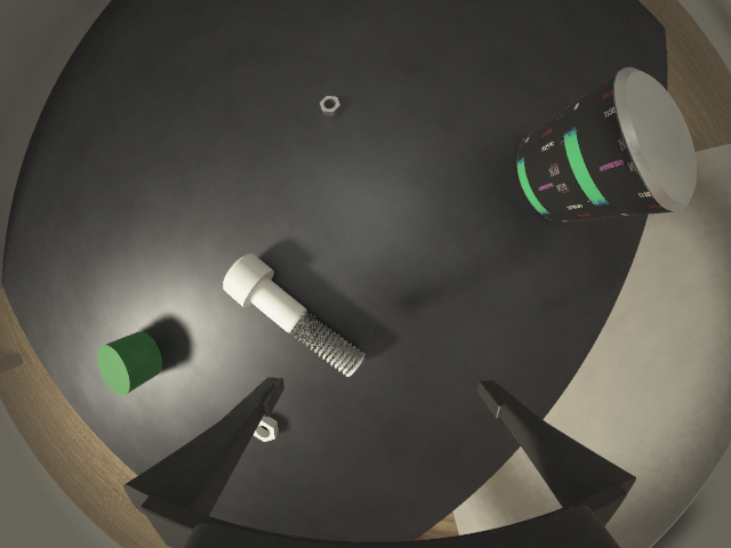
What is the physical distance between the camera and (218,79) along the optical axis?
0.577ft

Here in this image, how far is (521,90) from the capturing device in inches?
6.69

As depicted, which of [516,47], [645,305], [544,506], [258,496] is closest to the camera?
[516,47]

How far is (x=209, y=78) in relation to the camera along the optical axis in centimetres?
17.6

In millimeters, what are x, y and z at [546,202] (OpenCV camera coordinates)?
(119, -47, 157)

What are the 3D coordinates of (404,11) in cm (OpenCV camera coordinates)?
(3.3, -22.0, 16.6)

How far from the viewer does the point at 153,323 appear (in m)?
0.196

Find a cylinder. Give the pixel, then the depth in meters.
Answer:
(129, 362), 0.160 meters

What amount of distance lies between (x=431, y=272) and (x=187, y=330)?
7.58 inches

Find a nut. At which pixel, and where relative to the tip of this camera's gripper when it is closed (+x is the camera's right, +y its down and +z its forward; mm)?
[264, 433], offset (-91, 74, 67)

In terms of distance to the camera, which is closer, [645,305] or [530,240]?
[530,240]

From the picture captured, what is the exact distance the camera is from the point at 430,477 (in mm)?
202

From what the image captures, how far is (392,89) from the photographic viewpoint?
17.4 cm

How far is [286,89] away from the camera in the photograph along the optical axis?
0.578 feet

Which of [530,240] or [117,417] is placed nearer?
[530,240]

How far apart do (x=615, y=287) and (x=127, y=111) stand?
48.7 cm

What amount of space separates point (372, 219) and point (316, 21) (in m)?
0.182

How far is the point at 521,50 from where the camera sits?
0.165m

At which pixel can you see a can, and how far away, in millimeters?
(611,154), 84 millimeters

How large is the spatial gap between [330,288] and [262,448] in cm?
15.7

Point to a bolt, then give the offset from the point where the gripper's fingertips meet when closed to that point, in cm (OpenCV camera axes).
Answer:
[287, 312], offset (-5.6, -3.3, 3.6)
